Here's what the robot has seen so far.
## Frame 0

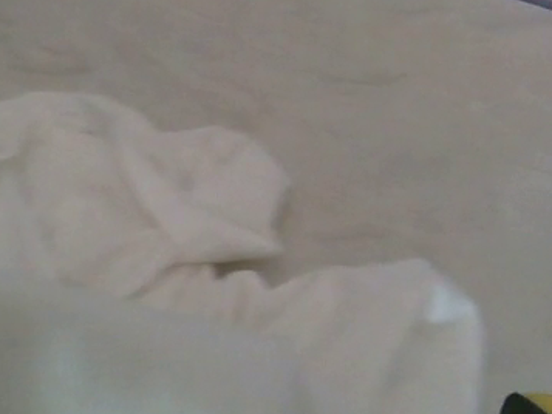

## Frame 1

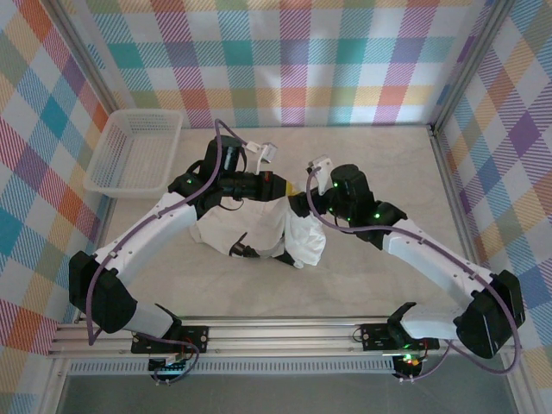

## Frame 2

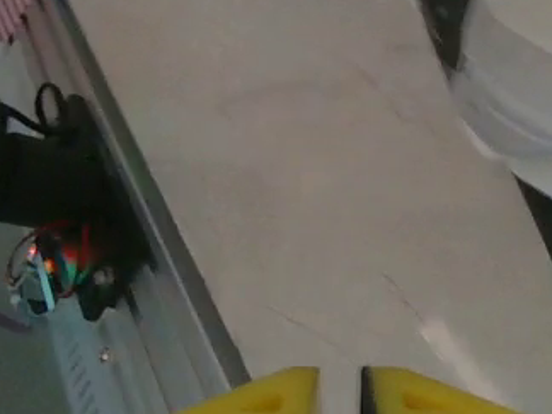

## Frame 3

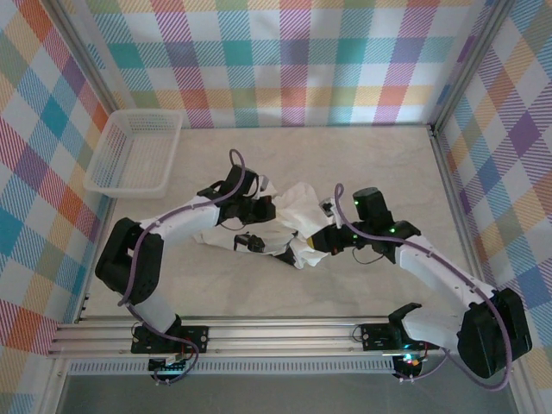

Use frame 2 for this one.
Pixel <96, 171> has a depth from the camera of forty-eight centimetres.
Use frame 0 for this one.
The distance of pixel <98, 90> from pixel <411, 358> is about thirty centimetres.
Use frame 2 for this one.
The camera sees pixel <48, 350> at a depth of fifty centimetres.
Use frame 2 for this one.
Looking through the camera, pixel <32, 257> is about forty-nine centimetres away.
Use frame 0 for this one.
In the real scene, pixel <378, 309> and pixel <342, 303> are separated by two centimetres, point to point.
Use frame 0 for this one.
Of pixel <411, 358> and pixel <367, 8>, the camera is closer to pixel <411, 358>.
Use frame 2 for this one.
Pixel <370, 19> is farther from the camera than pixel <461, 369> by eight centimetres.
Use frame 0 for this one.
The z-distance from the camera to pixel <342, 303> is thirty-one centimetres.
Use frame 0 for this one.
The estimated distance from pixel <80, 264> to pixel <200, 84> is seventeen centimetres.
